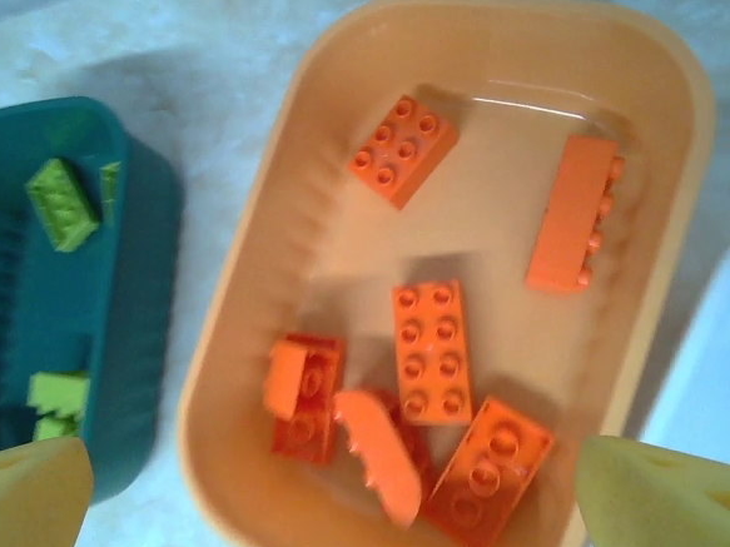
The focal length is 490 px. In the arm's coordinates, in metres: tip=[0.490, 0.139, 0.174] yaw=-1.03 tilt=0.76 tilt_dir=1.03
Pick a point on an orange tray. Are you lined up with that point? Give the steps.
Orange tray: at (210, 383)
Spot straight below the gripper: (454, 413)
Offset right in the image ~ -0.104 m
Offset up in the image ~ 0.013 m
Image right, in the arm's axes = (cos(yaw), sin(yaw)) = (cos(-1.03), sin(-1.03)) = (0.515, -0.857)
Image up, in the arm's axes = (-sin(yaw), cos(yaw)) = (0.857, 0.515)
Move = offset right * image right + offset up * image up = -0.104 * (0.515, -0.857) + 0.013 * (0.857, 0.515) = (-0.042, 0.096) m
New position = tip + move = (0.490, 0.139) + (-0.042, 0.096) = (0.448, 0.235) m
Length of the move = sqrt((-0.042)**2 + 0.096**2) = 0.105 m
Lined up (within 0.02 m)? 0.105 >= 0.02, so no
